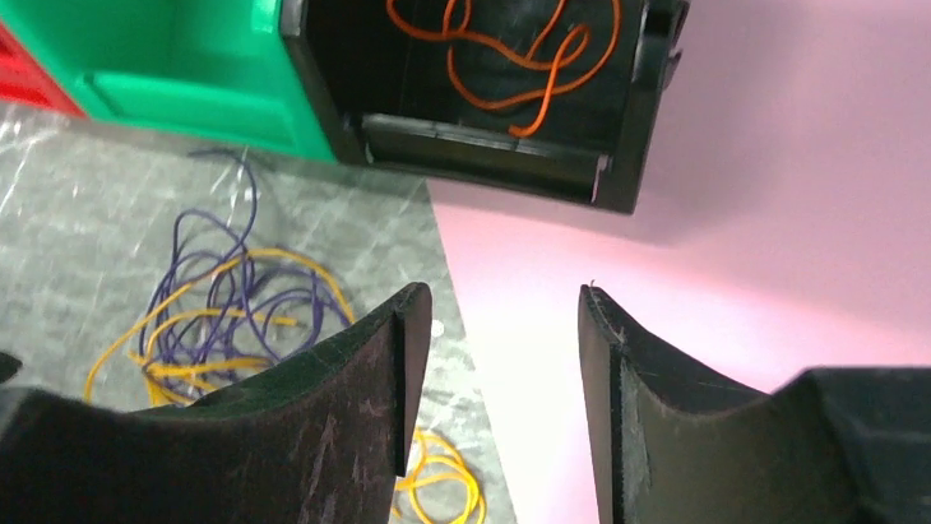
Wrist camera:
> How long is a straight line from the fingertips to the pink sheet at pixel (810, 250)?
Approximately 142 mm.
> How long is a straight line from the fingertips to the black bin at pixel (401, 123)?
Approximately 87 mm.
